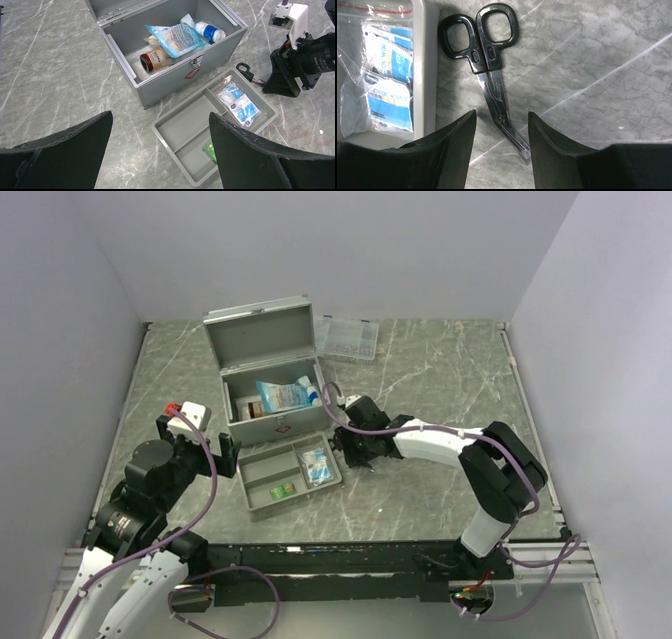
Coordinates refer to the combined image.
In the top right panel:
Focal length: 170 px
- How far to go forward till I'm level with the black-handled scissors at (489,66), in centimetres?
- approximately 2.3 cm
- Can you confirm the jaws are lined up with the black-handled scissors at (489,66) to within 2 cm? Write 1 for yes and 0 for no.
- 0
